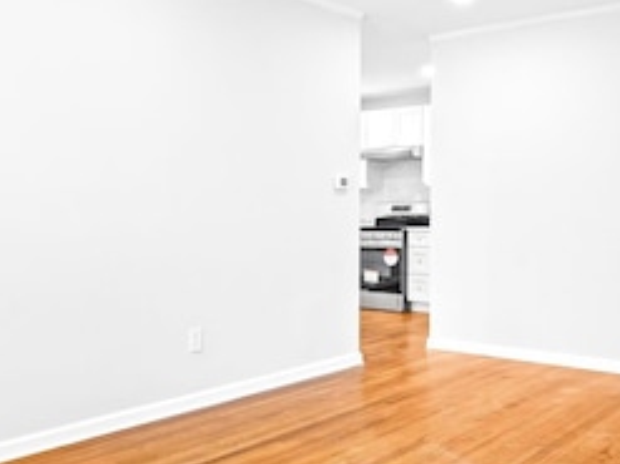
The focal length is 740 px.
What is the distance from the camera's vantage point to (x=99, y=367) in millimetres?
3667

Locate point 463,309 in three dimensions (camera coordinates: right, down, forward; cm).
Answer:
(119, 60, 563)

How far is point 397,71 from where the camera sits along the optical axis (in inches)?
281

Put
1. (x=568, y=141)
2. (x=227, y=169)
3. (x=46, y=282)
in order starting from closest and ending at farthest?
(x=46, y=282)
(x=227, y=169)
(x=568, y=141)

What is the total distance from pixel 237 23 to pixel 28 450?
2.50 metres

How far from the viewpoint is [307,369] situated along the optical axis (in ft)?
15.7

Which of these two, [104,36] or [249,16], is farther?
[249,16]

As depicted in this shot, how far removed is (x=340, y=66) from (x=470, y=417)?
97.5 inches

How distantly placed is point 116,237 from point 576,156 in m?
3.11

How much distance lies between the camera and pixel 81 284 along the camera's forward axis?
3.60 m

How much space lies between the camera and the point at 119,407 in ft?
12.3

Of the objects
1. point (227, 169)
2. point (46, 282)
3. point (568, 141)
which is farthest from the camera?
point (568, 141)

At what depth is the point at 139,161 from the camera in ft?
12.6

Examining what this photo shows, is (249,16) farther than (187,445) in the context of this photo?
Yes

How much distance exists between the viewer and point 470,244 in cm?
557

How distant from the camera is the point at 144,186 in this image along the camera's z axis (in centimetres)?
386

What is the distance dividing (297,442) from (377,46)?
3725 mm

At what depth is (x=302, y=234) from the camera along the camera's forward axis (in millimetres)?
4769

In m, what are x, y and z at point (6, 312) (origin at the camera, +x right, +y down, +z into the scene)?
(-1.31, 0.35, 3.32)

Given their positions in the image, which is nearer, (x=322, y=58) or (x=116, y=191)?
(x=116, y=191)

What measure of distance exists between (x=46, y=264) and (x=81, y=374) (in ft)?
1.83

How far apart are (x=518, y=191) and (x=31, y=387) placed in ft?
11.4

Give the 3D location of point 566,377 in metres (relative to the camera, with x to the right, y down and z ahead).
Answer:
(1.68, 0.95, 4.73)
